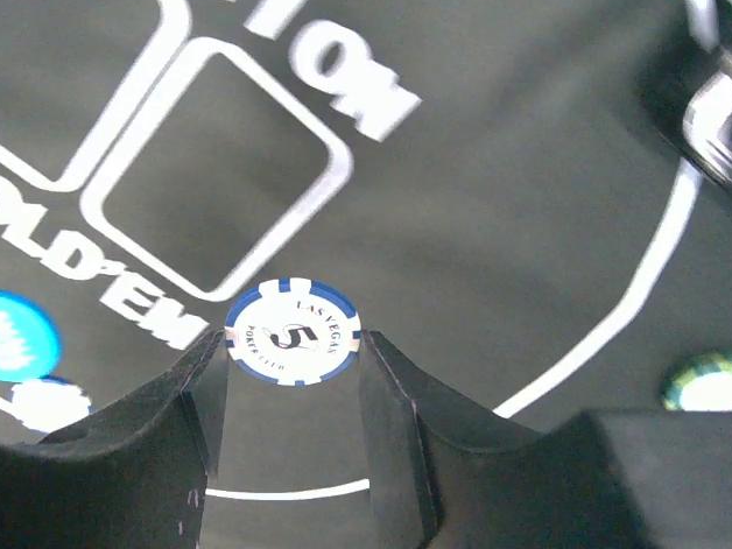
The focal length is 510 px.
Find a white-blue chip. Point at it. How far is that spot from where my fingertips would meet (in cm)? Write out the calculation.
Where the fingertips would meet: at (295, 339), depth ≈ 14.9 cm
White-blue chip: at (291, 322), depth ≈ 14.3 cm
Ahead = object depth - fingertip depth = 14.3 - 14.9 = -0.6 cm
Right of the fingertips ≈ -0.1 cm
Down from the fingertips ≈ -0.6 cm
Distance = √(ahead² + right² + down²) = √((-0.6)² + (-0.1)² + (-0.6)²) = 0.9 cm
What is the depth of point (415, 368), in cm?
11.3
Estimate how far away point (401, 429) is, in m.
0.092
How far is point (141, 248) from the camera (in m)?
0.219
